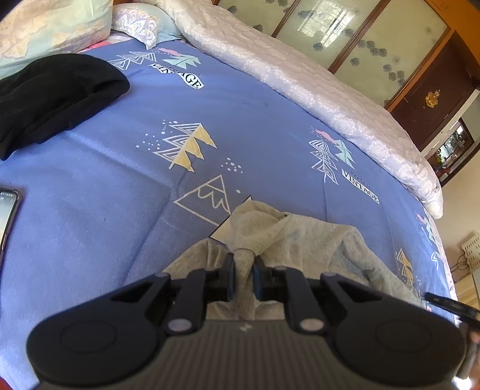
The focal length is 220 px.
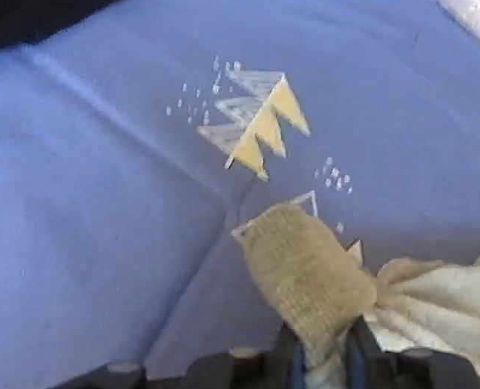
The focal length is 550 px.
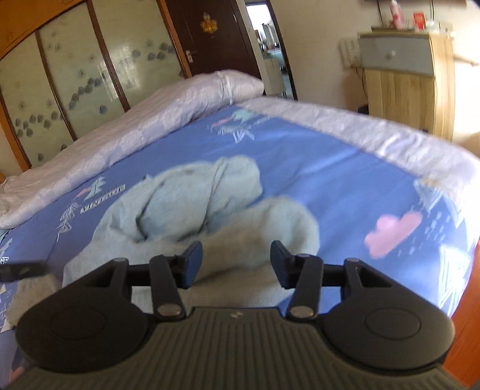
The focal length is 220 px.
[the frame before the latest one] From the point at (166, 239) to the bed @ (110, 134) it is 8.6 centimeters.
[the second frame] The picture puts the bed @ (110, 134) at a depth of 38.0 centimeters.
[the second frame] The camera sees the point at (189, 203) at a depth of 38.2 centimeters.
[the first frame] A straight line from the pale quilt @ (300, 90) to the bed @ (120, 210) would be 71.8 centimeters long.
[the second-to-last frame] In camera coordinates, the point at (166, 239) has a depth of 35.6 centimeters.
